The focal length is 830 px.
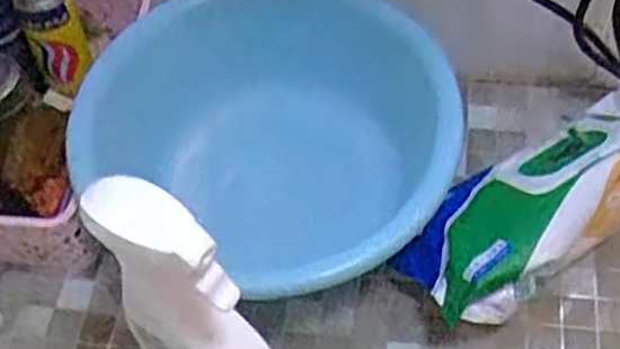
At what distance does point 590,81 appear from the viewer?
71.4cm

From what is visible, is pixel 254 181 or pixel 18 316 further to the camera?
pixel 254 181

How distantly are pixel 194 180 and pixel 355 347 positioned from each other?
0.272m

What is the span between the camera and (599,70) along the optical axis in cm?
69.1

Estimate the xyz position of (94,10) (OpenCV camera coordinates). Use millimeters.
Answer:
(-190, -144, 745)

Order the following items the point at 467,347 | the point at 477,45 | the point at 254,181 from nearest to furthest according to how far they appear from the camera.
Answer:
the point at 467,347 < the point at 477,45 < the point at 254,181

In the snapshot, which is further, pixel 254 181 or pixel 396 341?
pixel 254 181

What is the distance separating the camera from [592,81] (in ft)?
2.339

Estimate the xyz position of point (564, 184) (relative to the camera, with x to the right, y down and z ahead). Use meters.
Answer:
(0.177, 0.007, 0.574)

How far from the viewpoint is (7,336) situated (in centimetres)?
64.7

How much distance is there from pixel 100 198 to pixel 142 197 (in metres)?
0.022

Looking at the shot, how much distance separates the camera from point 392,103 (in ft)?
2.338

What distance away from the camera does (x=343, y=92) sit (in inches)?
28.48

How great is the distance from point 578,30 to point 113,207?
0.425m

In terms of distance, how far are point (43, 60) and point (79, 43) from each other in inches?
1.33

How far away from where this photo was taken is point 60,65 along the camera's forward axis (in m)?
0.689

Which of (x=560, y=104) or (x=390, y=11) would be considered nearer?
(x=390, y=11)

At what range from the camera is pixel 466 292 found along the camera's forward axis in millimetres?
562

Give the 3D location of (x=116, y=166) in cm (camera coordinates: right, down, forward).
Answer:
(-18.4, -0.8, 80.0)

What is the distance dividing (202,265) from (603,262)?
1.248ft

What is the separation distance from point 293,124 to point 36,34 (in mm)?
232

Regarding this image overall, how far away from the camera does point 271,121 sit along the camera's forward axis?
0.770 meters

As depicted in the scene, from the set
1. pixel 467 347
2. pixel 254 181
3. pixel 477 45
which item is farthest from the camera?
pixel 254 181
